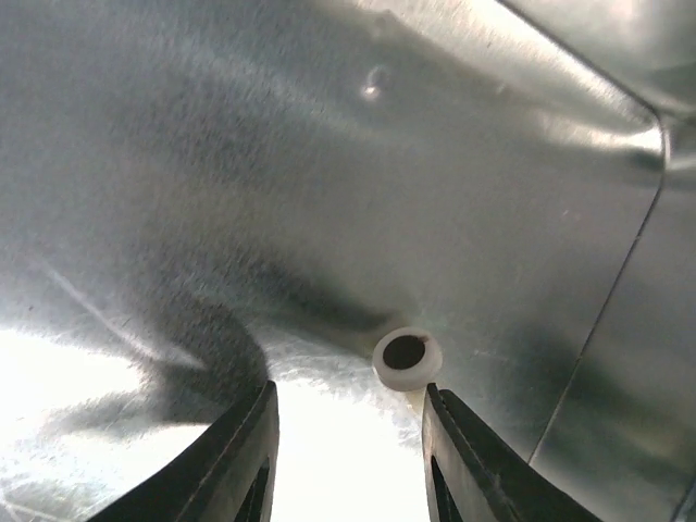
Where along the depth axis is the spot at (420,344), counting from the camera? 10.7 cm
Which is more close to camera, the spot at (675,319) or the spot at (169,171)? The spot at (169,171)
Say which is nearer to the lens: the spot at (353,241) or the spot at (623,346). The spot at (353,241)
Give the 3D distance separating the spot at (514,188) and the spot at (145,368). 9.6 cm
